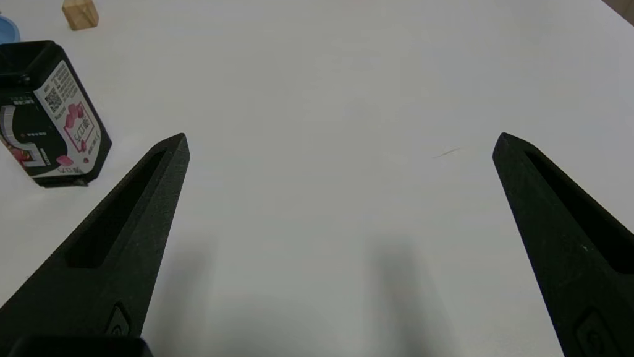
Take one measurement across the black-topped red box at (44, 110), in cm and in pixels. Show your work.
True span ≈ 5.5 cm
Edges: (4, 144), (80, 82)
Span in the image = √((80 - 4)² + (144 - 82)²) = 98 px
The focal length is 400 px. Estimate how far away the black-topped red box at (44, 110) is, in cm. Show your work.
Distance = focal length · true span / span in the image = 400 · 5.5 / 98 = 22.4 cm
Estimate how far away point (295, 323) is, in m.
0.187
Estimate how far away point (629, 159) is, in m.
0.249
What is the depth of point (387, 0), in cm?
42.8
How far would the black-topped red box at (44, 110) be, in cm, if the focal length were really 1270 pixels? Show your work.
Distance = focal length · true span / span in the image = 1270 · 5.5 / 98 = 71.3 cm
